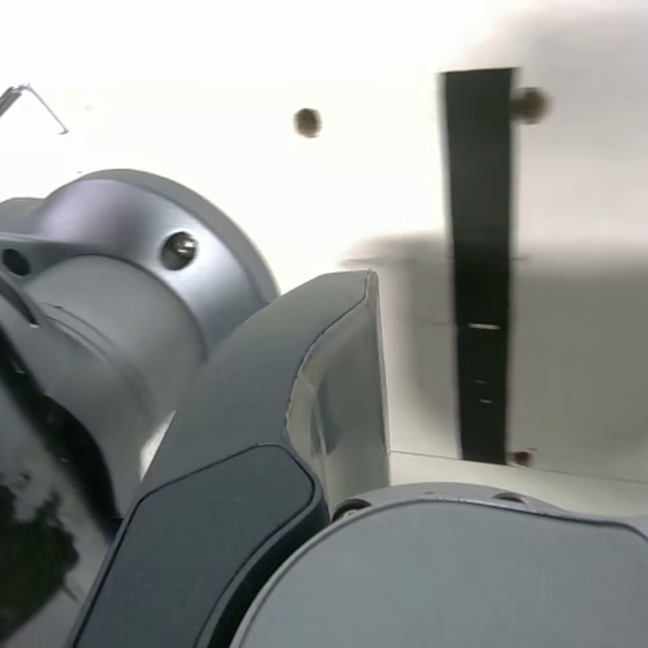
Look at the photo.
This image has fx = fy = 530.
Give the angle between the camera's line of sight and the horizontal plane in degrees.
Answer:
Approximately 50°
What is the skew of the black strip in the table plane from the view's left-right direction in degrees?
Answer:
Approximately 79°
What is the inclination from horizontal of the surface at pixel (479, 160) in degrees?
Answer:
Approximately 0°
